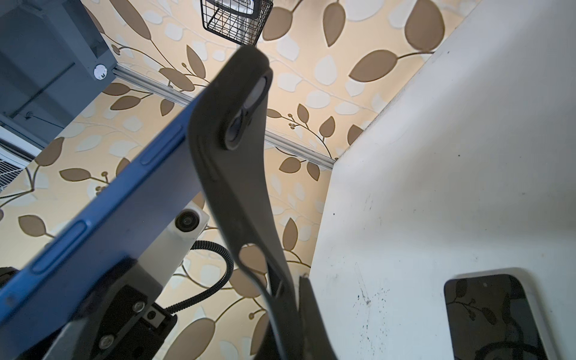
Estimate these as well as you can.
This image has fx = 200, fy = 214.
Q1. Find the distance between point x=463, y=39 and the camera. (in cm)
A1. 33.8 centimetres

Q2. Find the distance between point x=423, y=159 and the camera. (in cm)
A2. 32.8 centimetres

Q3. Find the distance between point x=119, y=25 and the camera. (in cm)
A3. 64.1 centimetres

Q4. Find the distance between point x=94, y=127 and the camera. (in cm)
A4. 72.3 centimetres

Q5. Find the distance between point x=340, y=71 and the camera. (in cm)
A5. 54.4 centimetres

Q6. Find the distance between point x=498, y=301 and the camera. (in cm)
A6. 16.6 centimetres

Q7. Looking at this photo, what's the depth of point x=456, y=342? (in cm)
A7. 18.6 centimetres

